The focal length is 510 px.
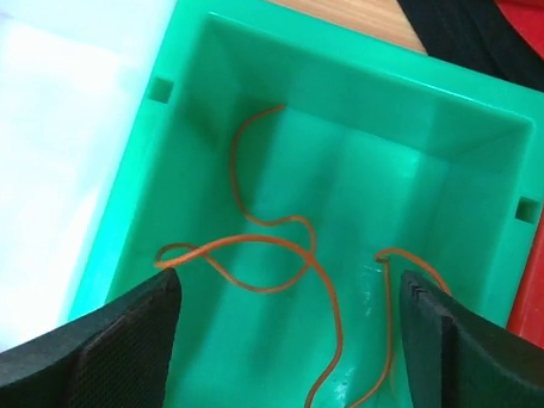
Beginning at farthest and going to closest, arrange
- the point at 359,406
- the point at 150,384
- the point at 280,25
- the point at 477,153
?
the point at 359,406 → the point at 477,153 → the point at 280,25 → the point at 150,384

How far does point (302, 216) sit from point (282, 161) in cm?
2.5

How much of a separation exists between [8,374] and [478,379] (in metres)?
0.070

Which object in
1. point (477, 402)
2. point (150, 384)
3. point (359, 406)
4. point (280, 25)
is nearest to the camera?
point (477, 402)

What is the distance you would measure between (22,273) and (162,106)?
0.123 meters

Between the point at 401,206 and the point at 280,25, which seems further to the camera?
the point at 401,206

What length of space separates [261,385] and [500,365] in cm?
15.7

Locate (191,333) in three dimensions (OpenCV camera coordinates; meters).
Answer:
(-0.034, 0.055, 0.221)

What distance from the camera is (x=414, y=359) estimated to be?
12.3cm

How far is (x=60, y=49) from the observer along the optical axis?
0.758ft

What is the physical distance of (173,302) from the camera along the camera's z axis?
14.1 centimetres

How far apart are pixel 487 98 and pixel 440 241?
2.61 inches

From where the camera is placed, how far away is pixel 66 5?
0.182m

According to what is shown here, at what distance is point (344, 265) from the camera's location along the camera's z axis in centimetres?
21.9

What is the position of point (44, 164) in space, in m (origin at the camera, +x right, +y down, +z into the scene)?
(-0.097, -0.017, 0.229)

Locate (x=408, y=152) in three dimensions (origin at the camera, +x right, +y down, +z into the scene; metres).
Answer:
(0.060, -0.023, 0.220)

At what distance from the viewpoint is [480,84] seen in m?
0.147

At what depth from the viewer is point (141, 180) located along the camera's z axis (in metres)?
0.148

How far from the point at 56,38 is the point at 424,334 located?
201 mm

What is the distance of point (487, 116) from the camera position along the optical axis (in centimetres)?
15.0

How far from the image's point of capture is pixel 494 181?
0.160 metres

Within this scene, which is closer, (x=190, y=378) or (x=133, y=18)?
(x=133, y=18)
